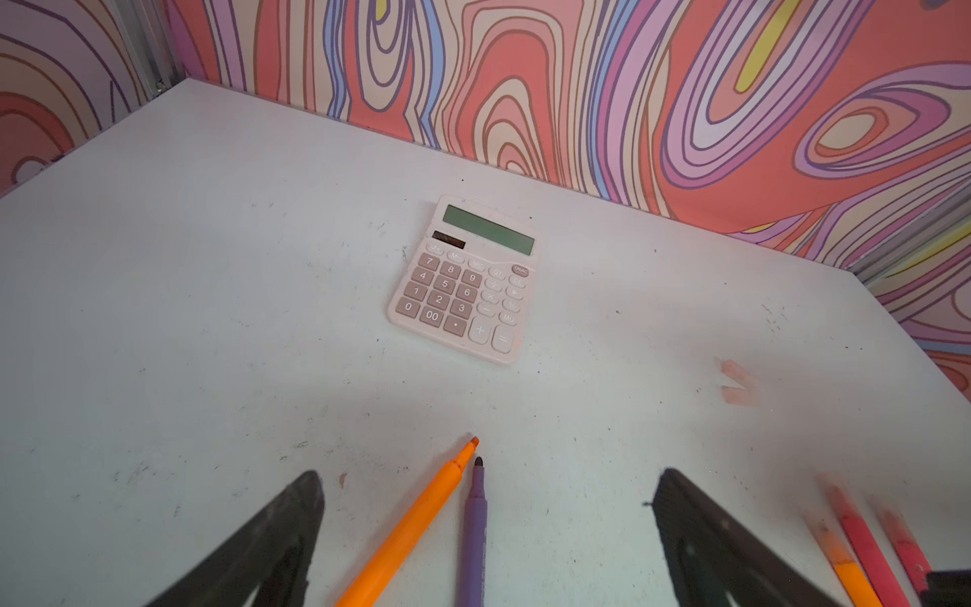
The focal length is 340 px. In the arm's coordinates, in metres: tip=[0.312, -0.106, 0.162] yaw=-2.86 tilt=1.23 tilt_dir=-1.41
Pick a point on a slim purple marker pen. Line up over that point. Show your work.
Slim purple marker pen: at (473, 532)
Spot straight below the gripper: (409, 569)
Gap right in the picture ≈ 0.036 m
Gap up in the picture ≈ 0.017 m
Picture right, in the arm's axes = (cos(yaw), sin(yaw)) = (cos(-2.86), sin(-2.86)) = (-0.961, -0.278)
Picture up, in the arm's axes = (-sin(yaw), cos(yaw)) = (0.278, -0.961)
Move = gap right * picture right + gap up * picture up = 0.036 * (-0.961, -0.278) + 0.017 * (0.278, -0.961) = (-0.030, -0.026) m
New position = tip + move = (0.312, -0.106) + (-0.030, -0.026) = (0.282, -0.132) m
Length of the move = sqrt((-0.030)^2 + (-0.026)^2) = 0.040 m
Lined up to begin with (within 0.02 m)? 0.040 >= 0.02, so no
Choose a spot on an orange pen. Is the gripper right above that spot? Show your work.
Orange pen: at (396, 549)
Spot straight below the gripper: (409, 569)
Gap right in the picture ≈ -0.009 m
Gap up in the picture ≈ 0.008 m
Picture right, in the arm's axes = (cos(yaw), sin(yaw)) = (cos(-2.86), sin(-2.86)) = (-0.961, -0.278)
Picture up, in the arm's axes = (-sin(yaw), cos(yaw)) = (0.278, -0.961)
Move = gap right * picture right + gap up * picture up = -0.009 * (-0.961, -0.278) + 0.008 * (0.278, -0.961) = (0.011, -0.005) m
New position = tip + move = (0.312, -0.106) + (0.011, -0.005) = (0.323, -0.111) m
Length of the move = sqrt(0.011^2 + (-0.005)^2) = 0.012 m
Lined up (within 0.02 m)? 0.012 < 0.02, so yes
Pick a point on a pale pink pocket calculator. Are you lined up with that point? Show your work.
Pale pink pocket calculator: at (463, 294)
Spot straight below the gripper: (409, 569)
Gap right in the picture ≈ 0.019 m
Gap up in the picture ≈ 0.188 m
Picture right, in the arm's axes = (cos(yaw), sin(yaw)) = (cos(-2.86), sin(-2.86)) = (-0.961, -0.278)
Picture up, in the arm's axes = (-sin(yaw), cos(yaw)) = (0.278, -0.961)
Move = gap right * picture right + gap up * picture up = 0.019 * (-0.961, -0.278) + 0.188 * (0.278, -0.961) = (0.034, -0.186) m
New position = tip + move = (0.312, -0.106) + (0.034, -0.186) = (0.346, -0.292) m
Length of the move = sqrt(0.034^2 + (-0.186)^2) = 0.189 m
Lined up (within 0.02 m)? 0.189 >= 0.02, so no
